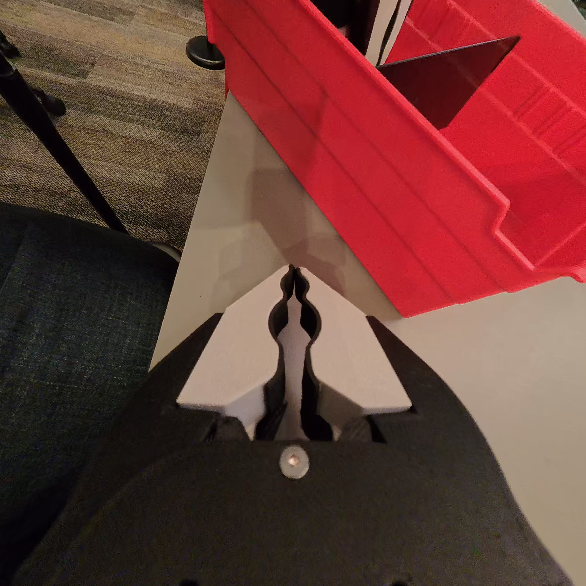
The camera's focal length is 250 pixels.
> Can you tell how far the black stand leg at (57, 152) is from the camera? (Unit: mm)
Looks like 400mm.
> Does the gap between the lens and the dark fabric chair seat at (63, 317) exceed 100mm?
Yes.
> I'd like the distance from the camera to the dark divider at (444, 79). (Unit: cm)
Approximately 19.3cm.
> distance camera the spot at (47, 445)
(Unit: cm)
That's 14.8cm.
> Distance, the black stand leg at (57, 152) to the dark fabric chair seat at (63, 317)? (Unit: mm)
My estimate is 412mm.
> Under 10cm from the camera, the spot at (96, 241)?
No.
